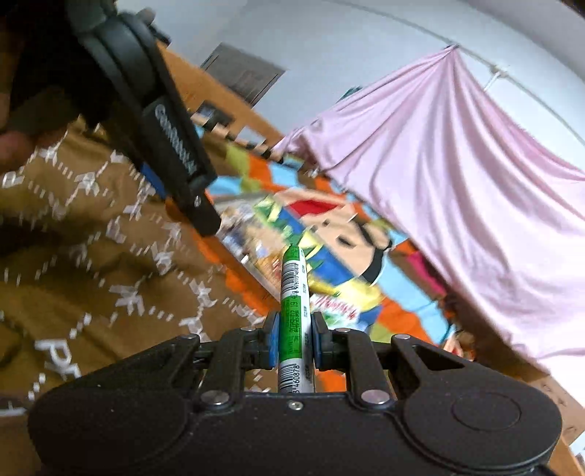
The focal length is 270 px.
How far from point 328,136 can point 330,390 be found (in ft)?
2.903

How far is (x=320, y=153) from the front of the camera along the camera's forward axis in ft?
3.108

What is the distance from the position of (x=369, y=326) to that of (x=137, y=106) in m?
0.476

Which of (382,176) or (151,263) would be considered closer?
(151,263)

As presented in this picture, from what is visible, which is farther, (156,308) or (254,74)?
(254,74)

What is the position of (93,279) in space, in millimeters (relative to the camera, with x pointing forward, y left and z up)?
(186, 173, -23)

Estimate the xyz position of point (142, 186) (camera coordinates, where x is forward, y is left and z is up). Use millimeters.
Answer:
(331, 215, 93)

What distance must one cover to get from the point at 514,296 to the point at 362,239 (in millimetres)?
451

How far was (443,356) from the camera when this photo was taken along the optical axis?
0.074m

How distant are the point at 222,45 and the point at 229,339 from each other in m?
2.531

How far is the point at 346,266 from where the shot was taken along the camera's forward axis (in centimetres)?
59.9

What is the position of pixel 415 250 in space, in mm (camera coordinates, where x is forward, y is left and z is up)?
(741, -344, 7)

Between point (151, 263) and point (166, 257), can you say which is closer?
point (151, 263)

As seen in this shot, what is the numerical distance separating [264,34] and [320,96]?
3.016 feet

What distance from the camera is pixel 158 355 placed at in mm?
73

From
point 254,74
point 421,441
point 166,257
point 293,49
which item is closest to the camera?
point 421,441

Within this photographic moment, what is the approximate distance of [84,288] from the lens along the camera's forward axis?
0.173m

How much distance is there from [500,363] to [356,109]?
1.071 meters

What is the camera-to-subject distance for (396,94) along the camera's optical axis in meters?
0.995

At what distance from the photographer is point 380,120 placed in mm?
1007

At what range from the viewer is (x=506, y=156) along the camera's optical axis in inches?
26.69

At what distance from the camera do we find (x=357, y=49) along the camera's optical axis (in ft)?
4.034

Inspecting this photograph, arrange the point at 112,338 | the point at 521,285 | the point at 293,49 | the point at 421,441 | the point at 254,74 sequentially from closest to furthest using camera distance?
the point at 421,441
the point at 112,338
the point at 521,285
the point at 293,49
the point at 254,74
